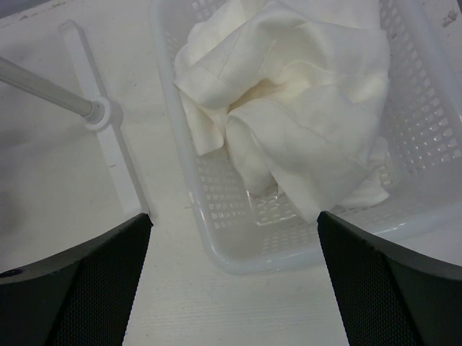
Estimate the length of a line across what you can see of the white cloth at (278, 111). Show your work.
Real size ≈ 19.1 cm
Edge pixels: (185, 111), (382, 111)
Apparent size = 382 - 185 = 197 px
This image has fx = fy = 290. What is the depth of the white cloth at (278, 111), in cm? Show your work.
Depth = focal length · real size / apparent size = 290 · 19.1 / 197 = 28.1 cm
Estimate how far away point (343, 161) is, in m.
0.238
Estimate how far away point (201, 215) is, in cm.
28.2
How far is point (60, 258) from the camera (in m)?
0.088
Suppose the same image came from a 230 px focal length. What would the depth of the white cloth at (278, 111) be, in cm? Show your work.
Depth = focal length · real size / apparent size = 230 · 19.1 / 197 = 22.3 cm
